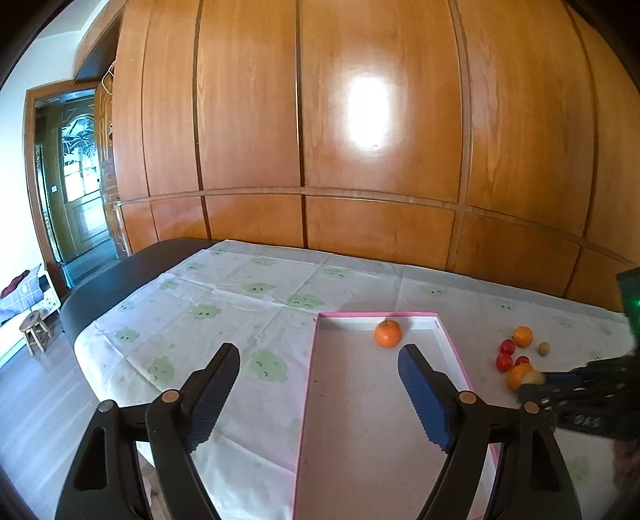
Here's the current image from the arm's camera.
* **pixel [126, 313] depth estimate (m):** 0.41
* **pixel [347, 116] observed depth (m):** 0.46
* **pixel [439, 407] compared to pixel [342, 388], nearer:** pixel [439, 407]
